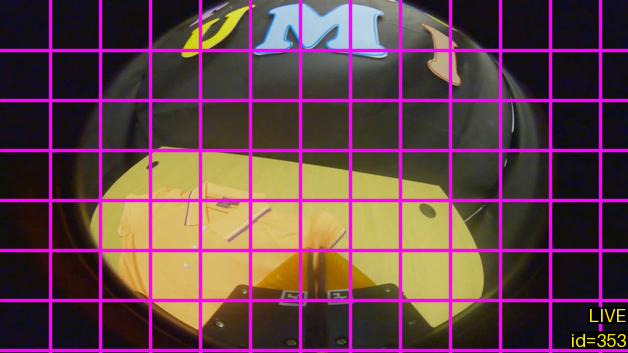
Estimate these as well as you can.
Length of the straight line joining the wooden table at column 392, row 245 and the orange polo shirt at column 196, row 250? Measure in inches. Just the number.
13.0
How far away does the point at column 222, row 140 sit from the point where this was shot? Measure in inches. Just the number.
16.8
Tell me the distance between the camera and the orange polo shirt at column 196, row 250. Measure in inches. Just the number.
6.7
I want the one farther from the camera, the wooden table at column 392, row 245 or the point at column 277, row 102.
point at column 277, row 102
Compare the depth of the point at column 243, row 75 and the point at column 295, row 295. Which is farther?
point at column 243, row 75
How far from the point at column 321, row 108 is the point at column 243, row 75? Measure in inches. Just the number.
10.0
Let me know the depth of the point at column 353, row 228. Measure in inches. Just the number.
10.4
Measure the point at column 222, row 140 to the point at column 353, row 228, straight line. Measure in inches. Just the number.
18.3
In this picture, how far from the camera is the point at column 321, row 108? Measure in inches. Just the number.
14.1
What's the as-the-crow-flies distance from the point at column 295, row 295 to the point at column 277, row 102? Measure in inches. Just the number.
16.9
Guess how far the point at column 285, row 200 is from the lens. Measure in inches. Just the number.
12.2
